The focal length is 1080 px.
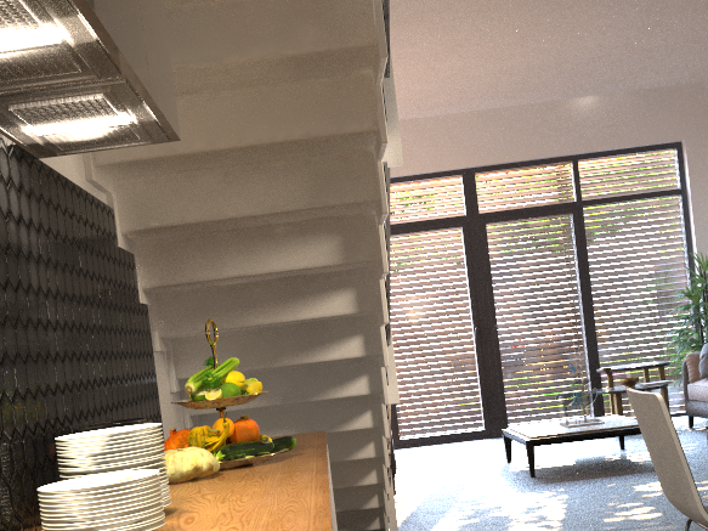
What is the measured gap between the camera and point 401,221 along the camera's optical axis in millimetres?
11855

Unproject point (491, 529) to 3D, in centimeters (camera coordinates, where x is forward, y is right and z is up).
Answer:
(632, 82, -156)

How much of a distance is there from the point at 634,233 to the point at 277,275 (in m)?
8.65

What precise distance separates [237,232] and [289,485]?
1567mm

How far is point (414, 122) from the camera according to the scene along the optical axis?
11.8m

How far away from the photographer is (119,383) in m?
3.17

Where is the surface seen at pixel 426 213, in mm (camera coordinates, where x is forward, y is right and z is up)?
(11867, 782, 552)

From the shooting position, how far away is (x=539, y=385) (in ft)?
38.6

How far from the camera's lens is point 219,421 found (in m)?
2.94

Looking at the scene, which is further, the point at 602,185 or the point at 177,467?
the point at 602,185

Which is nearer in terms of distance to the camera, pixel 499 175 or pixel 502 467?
pixel 502 467

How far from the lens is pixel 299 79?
128 inches

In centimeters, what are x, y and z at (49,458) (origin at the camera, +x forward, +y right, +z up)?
(226, -66, -41)

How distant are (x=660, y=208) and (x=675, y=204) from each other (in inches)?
6.7

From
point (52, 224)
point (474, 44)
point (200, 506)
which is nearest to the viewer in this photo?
point (200, 506)

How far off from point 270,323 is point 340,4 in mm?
1462

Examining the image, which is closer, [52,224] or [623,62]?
[52,224]

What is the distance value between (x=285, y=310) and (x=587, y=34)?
5.71 metres

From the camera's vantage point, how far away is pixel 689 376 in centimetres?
1036

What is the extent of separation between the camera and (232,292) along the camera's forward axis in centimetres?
410

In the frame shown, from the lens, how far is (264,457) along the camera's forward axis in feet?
9.62

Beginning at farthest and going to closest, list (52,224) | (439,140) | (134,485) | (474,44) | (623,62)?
(439,140), (623,62), (474,44), (52,224), (134,485)

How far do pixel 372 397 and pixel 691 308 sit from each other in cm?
663
